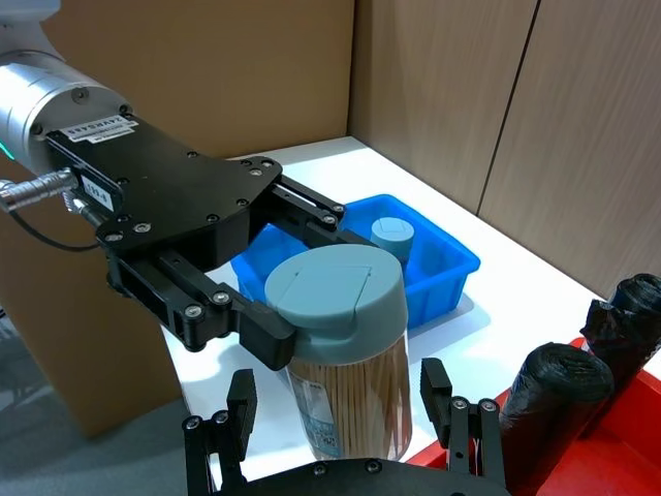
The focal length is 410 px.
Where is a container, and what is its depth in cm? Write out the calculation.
Location: (341, 293)
Edge pixels: (292, 361), (406, 347)
Size in pixels = √((406 − 292)² + (361 − 347)²) = 115 px
True size ≈ 4.1 cm
Depth = focal length × true size / size in pixels = 410 × 4.1 / 115 = 14.6 cm
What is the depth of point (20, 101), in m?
0.177
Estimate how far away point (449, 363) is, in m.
0.426
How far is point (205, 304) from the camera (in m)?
0.134
